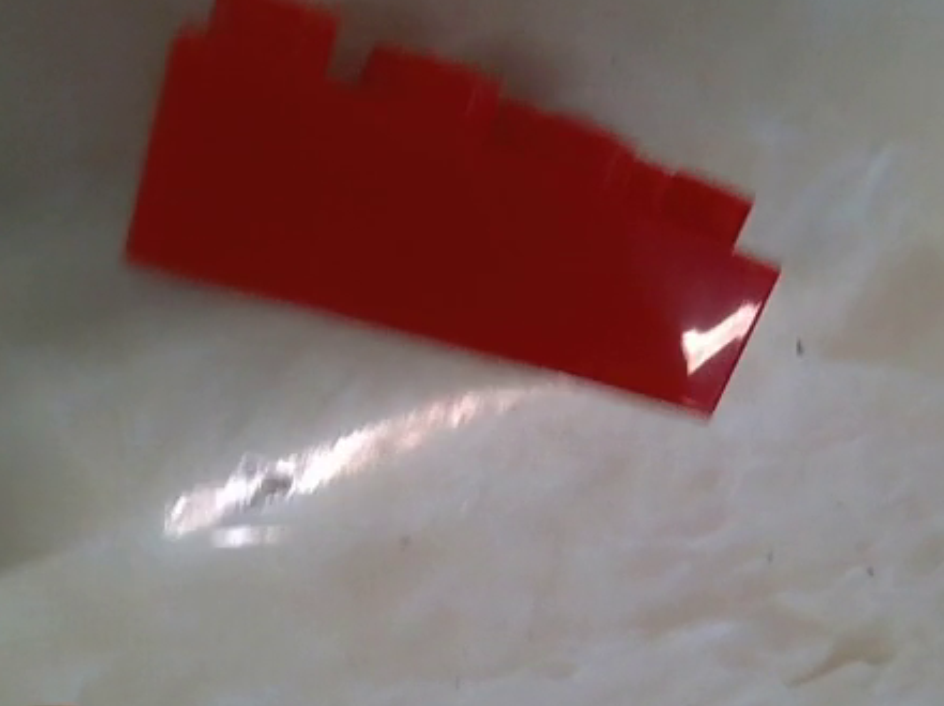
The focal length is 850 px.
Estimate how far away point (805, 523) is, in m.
0.158
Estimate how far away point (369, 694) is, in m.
0.141
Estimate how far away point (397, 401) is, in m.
0.118
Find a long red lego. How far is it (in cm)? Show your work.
Location: (412, 200)
Edge pixels: (157, 112), (776, 275)
Apparent size = √((776 - 157)² + (275 - 112)²) = 640 px
Physical size ≈ 6.2 cm
Distance = focal length · physical size / apparent size = 850 · 6.2 / 640 = 8.2 cm
